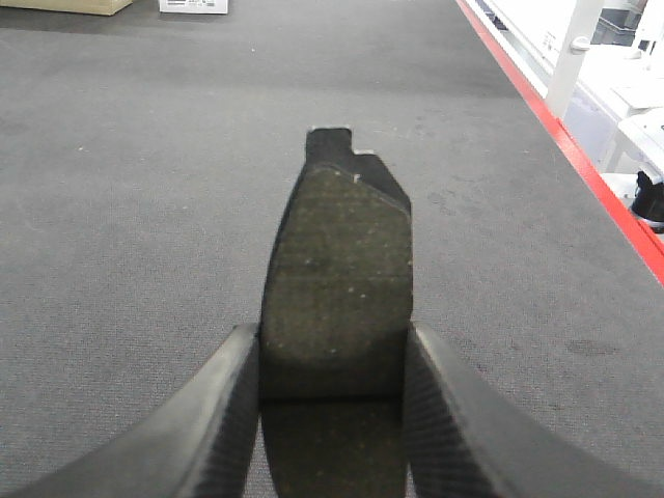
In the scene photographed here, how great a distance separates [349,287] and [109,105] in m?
0.696

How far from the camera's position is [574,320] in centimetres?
43.7

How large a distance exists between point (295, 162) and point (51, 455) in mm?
395

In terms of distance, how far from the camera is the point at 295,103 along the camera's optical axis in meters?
0.759

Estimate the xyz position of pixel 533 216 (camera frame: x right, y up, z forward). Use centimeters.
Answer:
(21.9, 1.7, 55.7)

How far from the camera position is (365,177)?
4.64 inches

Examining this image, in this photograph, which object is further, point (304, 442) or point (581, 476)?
point (304, 442)

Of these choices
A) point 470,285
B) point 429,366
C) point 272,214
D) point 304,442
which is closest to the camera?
point 429,366

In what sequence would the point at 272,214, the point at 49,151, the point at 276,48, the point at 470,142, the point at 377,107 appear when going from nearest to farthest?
1. the point at 272,214
2. the point at 49,151
3. the point at 470,142
4. the point at 377,107
5. the point at 276,48

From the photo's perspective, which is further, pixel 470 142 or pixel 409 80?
pixel 409 80

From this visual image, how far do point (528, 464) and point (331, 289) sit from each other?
6.0 centimetres

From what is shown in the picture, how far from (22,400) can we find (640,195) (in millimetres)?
1393

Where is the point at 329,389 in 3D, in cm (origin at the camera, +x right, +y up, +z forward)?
(0.0, -3.8, 12.4)

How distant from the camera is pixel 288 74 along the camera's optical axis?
85.2 centimetres

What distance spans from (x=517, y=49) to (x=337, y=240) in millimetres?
1085

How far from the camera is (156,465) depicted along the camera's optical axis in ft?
0.223

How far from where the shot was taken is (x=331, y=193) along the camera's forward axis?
0.116m

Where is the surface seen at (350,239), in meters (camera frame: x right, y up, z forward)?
(0.004, -0.002, 0.118)

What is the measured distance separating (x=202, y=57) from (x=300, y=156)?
37.6cm

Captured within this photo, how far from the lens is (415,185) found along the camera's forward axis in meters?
0.596

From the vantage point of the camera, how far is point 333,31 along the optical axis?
3.449 ft

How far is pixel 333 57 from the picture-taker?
3.050 ft
